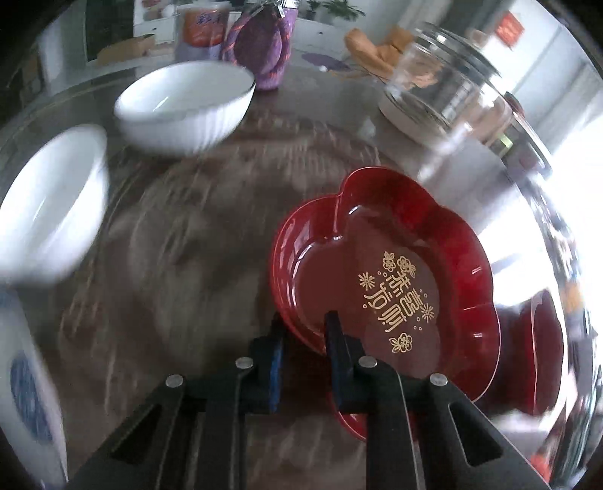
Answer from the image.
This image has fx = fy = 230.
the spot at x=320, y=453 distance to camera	10 cm.
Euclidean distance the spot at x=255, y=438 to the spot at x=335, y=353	7 cm.
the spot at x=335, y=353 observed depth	9 cm.
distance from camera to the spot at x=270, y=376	7 cm.
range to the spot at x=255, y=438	10 cm.
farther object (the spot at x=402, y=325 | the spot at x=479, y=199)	The spot at x=479, y=199.
